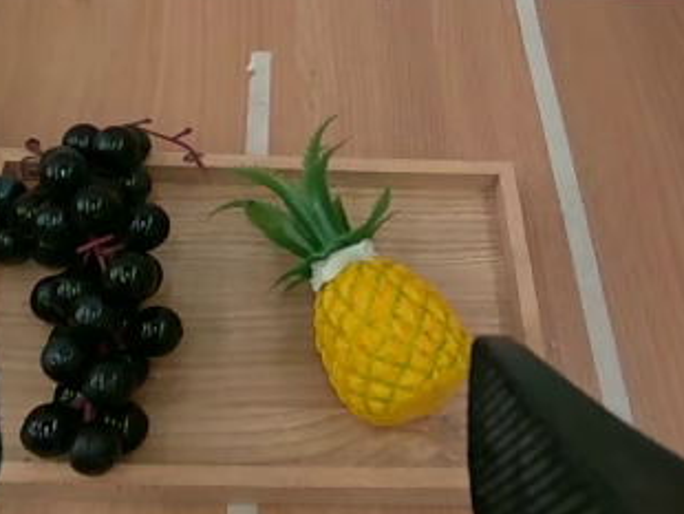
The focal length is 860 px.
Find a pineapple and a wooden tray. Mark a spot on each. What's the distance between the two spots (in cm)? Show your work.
Pineapple: pixel (393, 343), depth ≈ 32.8 cm
Wooden tray: pixel (250, 424), depth ≈ 36.4 cm
Gap in the image plane ≈ 7.2 cm
Depth gap = 36.4 − 32.8 = 3.6 cm
Straight-line distance = √(gap in the image plane² + depth gap²) = √(7.2² + 3.6²) = 8.0 cm
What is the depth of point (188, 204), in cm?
42.8
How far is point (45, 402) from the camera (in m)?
0.365
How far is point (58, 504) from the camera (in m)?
0.349
